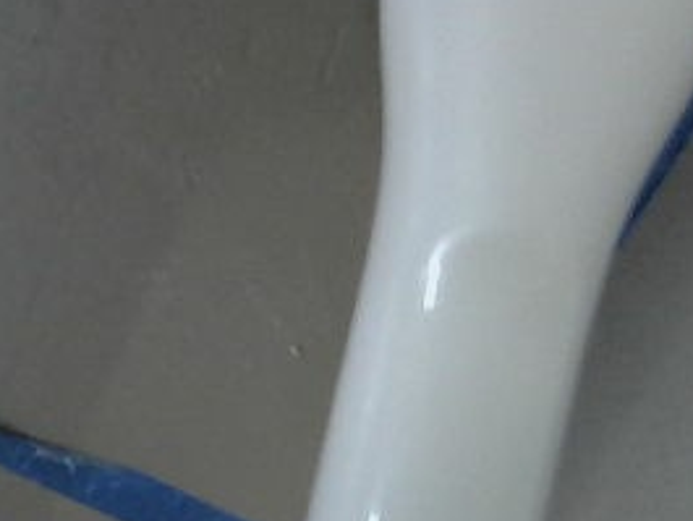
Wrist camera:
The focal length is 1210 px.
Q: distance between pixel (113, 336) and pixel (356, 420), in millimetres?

70

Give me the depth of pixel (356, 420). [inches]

4.9

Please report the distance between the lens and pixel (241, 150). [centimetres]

17.5

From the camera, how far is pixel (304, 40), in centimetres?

17.1

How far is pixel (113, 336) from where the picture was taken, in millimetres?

183

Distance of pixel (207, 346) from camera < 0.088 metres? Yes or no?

No.

